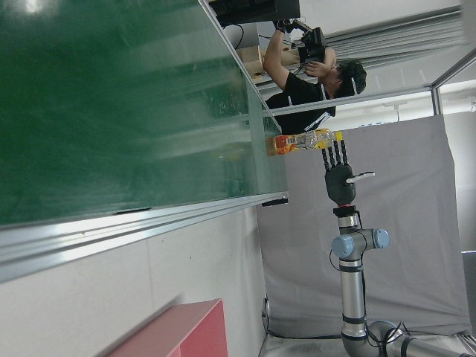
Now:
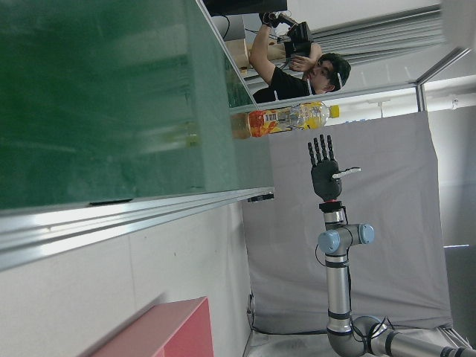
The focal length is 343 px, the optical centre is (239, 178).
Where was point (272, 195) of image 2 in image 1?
[286, 200]
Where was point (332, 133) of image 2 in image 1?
[346, 138]
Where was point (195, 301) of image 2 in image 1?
[210, 303]
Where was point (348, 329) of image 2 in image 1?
[363, 333]
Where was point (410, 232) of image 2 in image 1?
[427, 237]
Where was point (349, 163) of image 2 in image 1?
[364, 167]
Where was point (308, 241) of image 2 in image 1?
[322, 245]
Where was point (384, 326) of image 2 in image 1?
[399, 331]
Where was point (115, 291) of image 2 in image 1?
[134, 293]
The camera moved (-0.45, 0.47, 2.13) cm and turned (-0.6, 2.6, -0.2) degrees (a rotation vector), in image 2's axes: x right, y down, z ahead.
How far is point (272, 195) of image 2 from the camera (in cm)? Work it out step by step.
In image 1: (286, 200)
Lens distortion: small
Corrected for the turn = (286, 200) rotated by (0.6, -2.6, 0.2) degrees = (270, 196)
Shift in x = 270 - 272 = -2 px, too small to triangulate
Depth by eye: about 144.0 cm
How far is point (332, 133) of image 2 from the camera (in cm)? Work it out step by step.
In image 1: (346, 138)
Lens distortion: small
Corrected for the turn = (346, 138) rotated by (0.6, -2.6, 0.2) degrees = (329, 135)
Shift in x = 329 - 332 = -3 px, too small to triangulate
Depth by eye: about 168.2 cm
